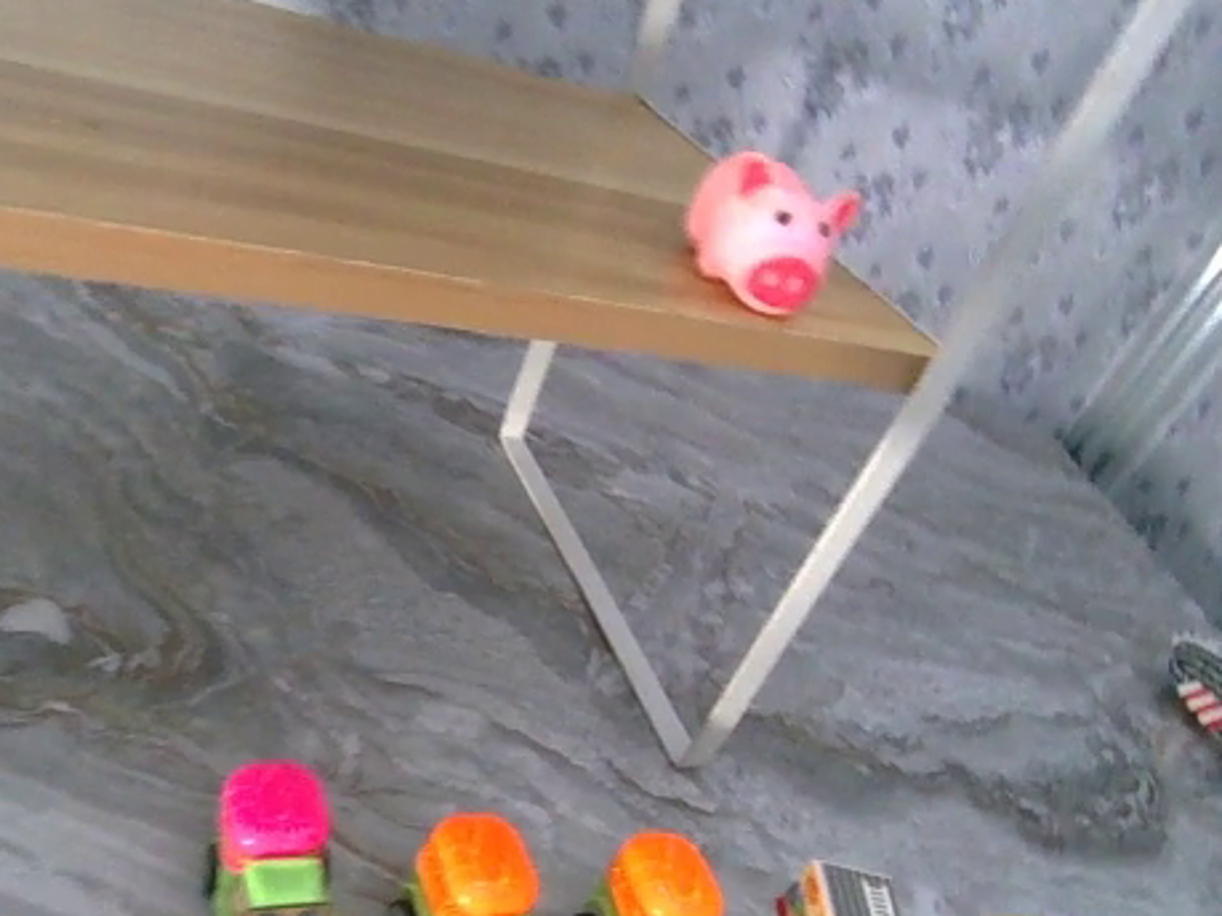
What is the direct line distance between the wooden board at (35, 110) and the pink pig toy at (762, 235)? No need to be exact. They're about 0.16 m apart.
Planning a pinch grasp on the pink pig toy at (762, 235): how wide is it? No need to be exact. Something like 0.04 m.
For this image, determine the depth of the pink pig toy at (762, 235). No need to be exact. Depth: 0.24 m.
